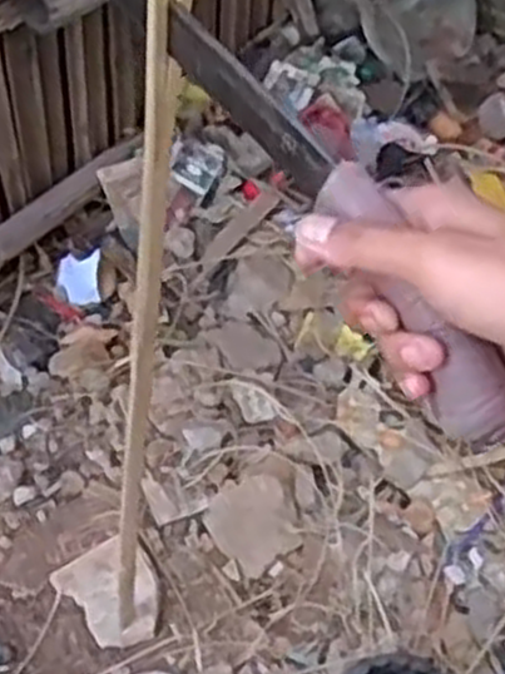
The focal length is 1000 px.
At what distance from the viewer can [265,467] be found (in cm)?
113.1

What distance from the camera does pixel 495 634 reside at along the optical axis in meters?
1.044

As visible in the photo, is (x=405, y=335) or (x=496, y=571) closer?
(x=405, y=335)

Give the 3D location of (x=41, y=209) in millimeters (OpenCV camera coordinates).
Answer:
(-274, -165, 1272)

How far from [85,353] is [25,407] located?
0.351 ft

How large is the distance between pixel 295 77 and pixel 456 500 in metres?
0.734

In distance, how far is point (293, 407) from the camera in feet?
3.902

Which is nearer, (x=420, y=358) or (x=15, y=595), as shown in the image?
(x=420, y=358)

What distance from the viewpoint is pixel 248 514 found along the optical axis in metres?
1.106

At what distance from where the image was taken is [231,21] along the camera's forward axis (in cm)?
153.5

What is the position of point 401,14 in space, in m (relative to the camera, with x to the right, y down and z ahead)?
(0.245, -0.531, 1.628)

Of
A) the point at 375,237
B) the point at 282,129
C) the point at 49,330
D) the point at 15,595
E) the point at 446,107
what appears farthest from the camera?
the point at 446,107

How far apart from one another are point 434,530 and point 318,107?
2.304ft

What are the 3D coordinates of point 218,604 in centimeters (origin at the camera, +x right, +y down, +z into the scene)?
(-3.6, 27.6, 105.6)

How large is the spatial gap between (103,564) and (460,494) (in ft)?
1.311

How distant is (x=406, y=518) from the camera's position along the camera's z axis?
1.117 metres

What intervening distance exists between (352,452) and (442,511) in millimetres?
115

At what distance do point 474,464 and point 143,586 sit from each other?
1.306 ft

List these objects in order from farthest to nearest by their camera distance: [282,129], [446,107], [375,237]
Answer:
[446,107] > [282,129] > [375,237]

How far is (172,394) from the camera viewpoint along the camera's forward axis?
1.190 m

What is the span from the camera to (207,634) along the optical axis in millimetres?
1035

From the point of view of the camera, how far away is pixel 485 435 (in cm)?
43.1

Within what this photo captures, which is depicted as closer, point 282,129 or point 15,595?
point 282,129
